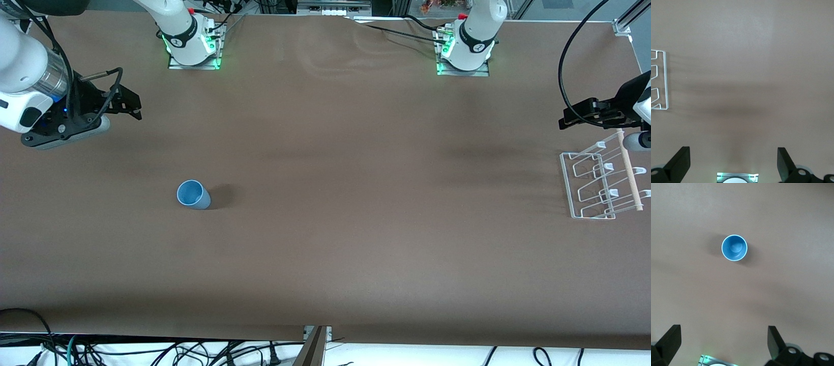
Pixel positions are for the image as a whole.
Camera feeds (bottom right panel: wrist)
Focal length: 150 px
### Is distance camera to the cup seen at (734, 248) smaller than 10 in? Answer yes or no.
No

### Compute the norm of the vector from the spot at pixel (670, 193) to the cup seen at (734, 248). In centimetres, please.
Roughly 29.2 cm

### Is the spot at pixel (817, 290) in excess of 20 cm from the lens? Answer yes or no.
Yes

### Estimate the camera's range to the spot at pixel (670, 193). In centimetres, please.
Roughly 50.0 cm

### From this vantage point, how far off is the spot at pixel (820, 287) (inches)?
Roughly 23.1 in

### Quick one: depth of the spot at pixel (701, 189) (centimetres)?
Roughly 49.8 cm

